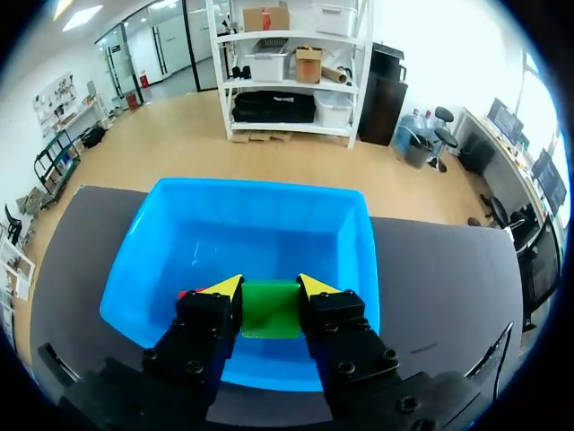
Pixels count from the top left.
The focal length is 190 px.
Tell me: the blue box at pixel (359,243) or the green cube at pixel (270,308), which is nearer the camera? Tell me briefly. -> The green cube, I think.
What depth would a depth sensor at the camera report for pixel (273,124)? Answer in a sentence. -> It's 1.5 m away.
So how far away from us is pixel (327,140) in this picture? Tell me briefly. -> Estimated at 1.6 m.
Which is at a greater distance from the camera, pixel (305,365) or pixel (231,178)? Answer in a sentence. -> Pixel (231,178) is deeper.
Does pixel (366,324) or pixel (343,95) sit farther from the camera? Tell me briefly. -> pixel (343,95)
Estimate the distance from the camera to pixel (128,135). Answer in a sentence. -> The depth is 2.0 m.
